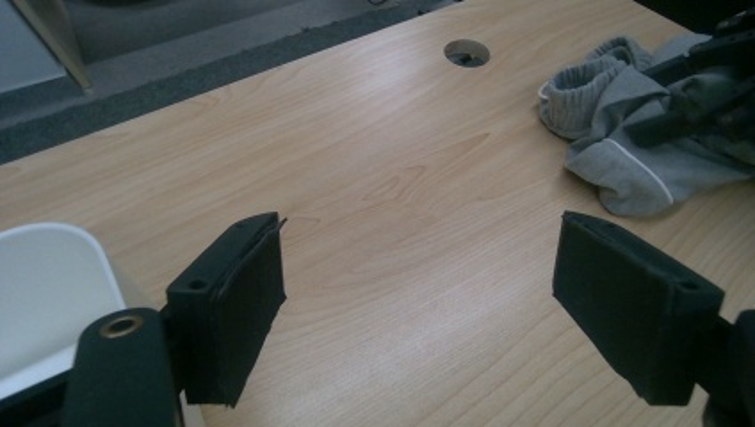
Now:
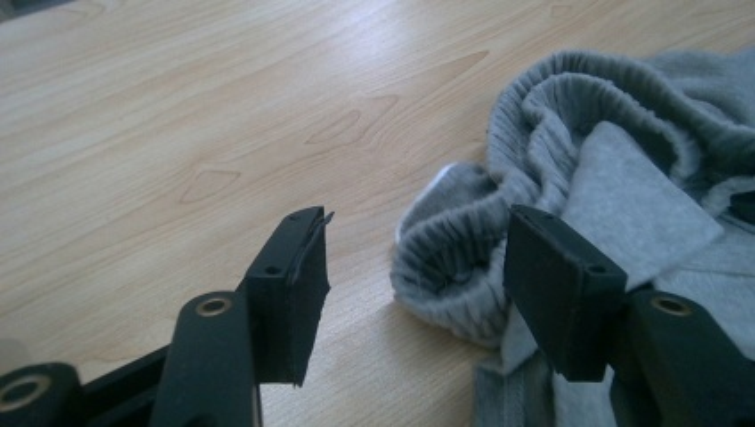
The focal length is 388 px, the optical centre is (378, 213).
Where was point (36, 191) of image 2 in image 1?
[188, 229]
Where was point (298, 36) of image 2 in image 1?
[354, 121]
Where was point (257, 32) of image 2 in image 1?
[325, 118]
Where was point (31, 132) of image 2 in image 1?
[179, 189]
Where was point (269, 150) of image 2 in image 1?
[338, 204]
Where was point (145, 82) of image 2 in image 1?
[250, 154]
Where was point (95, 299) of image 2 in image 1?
hidden
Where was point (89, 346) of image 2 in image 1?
hidden
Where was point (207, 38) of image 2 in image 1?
[290, 122]
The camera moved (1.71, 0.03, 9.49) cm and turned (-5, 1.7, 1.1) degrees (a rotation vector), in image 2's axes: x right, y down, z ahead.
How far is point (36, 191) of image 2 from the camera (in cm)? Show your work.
Same point in image 1: (188, 229)
Lens distortion: small
Corrected for the turn = (188, 229) rotated by (5, -1.7, -1.1) degrees = (174, 199)
Disparity in x = 174 - 36 = 138 px
Pixels from centre = 174 - 378 = -204 px
Depth = (focal length · move right - pixels from centre · move ahead) / disparity = (388 · 1.71 - (-204) · 9.49) / 138 = (663.48 - (-1935.96)) / 138 = 2599.44 / 138 = 18.8 cm
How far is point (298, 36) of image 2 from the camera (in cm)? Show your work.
Same point in image 1: (354, 121)
Lens distortion: small
Corrected for the turn = (354, 121) rotated by (5, -1.7, -1.1) degrees = (340, 85)
Disparity in y = 85 - 36 = 49 px
Pixels from centre = 85 - 213 = -128 px
Depth = (focal length · move down - pixels from centre · move ahead) / disparity = (388 · 0.03 - (-128) · 9.49) / 49 = (11.64 - (-1214.72)) / 49 = 1226.36 / 49 = 25.0 cm
